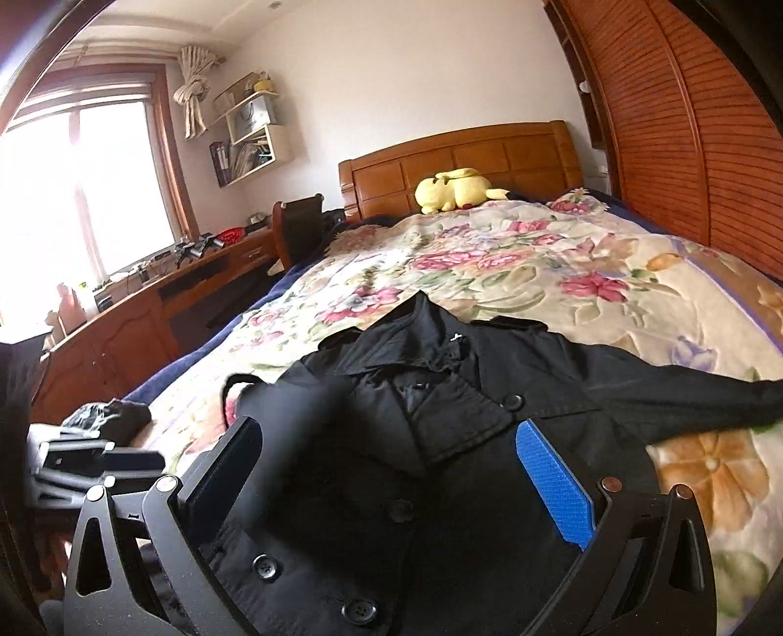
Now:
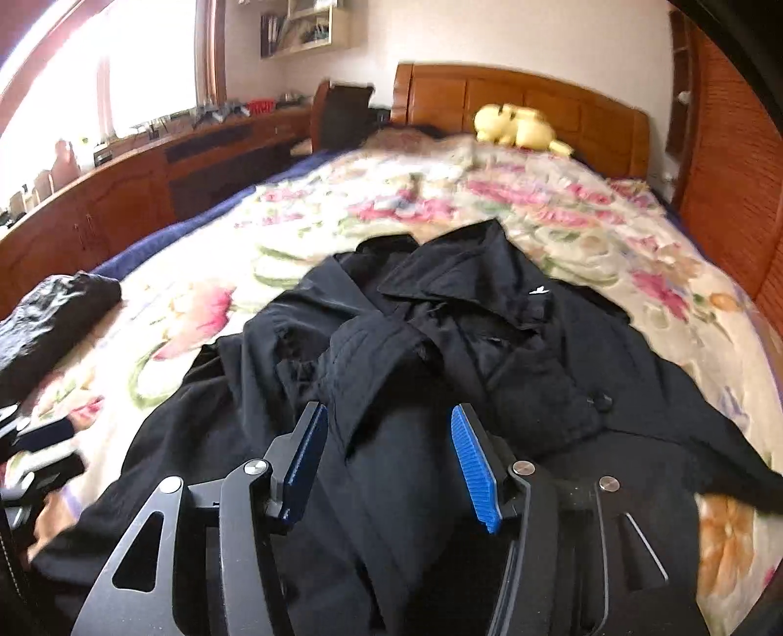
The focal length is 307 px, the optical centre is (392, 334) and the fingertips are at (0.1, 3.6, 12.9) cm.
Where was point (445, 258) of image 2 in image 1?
[381, 336]
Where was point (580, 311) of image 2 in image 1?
[491, 340]
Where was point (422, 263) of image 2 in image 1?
[364, 345]
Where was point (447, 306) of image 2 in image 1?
[383, 372]
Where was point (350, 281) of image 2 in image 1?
[308, 373]
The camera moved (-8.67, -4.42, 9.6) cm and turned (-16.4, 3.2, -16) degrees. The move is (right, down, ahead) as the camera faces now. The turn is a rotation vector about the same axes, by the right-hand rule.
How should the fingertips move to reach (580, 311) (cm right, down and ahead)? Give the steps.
In image 1: (491, 340)
Lens distortion: too large to triangulate
Depth ~ 28.4 cm
Right of the camera ~ 20.2 cm
Down from the camera ~ -2.5 cm
From the fingertips = (right, down, depth) - fingertips = (20.2, -2.5, 28.4) - (0.1, 3.6, 12.9) = (20.1, -6.1, 15.5) cm
Would the fingertips close on that exact spot? no
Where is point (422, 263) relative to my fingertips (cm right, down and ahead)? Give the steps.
In image 1: (364, 345)
Lens distortion: small
With the camera's turn undone = (364, 345) rotated by (16.4, -3.2, 16) degrees = (356, 245)
Disparity in x = 356 - 422 = -66 px
Pixels from centre = 356 - 392 = -36 px
Depth = (focal length * move right - pixels from centre * move ahead) / disparity = (307 * (-8.67) - (-36) * 9.6) / (-66) = (-2661.69 - (-345.6)) / (-66) = -2316.09 / (-66) = 35.1 cm
Right of the camera = (x - centre x) * depth / focal length = (422 - 392) * 35.1 / 307 = 3.4 cm
Down from the camera = (y - centre y) * depth / focal length = (263 - 334) * 35.1 / 307 = -8.1 cm
From the fingertips = (right, down, depth) - fingertips = (3.4, -8.1, 35.1) - (0.1, 3.6, 12.9) = (3.3, -11.7, 22.2) cm
Would the fingertips close on that exact spot? no
